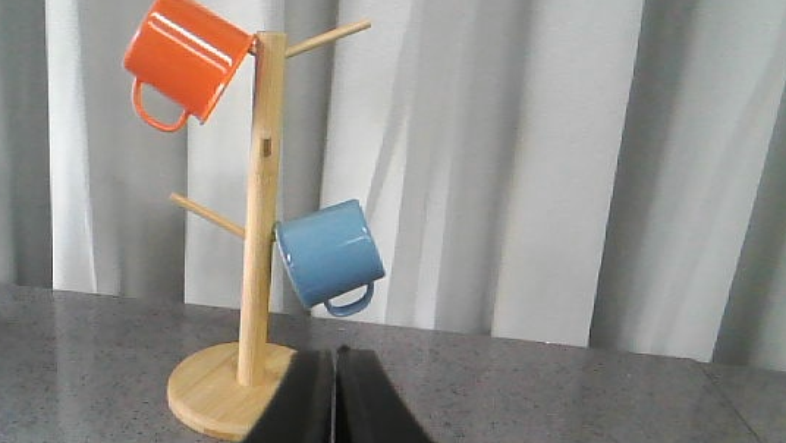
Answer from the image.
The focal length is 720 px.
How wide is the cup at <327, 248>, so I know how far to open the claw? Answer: 68 millimetres
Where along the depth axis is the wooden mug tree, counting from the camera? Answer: 585 millimetres
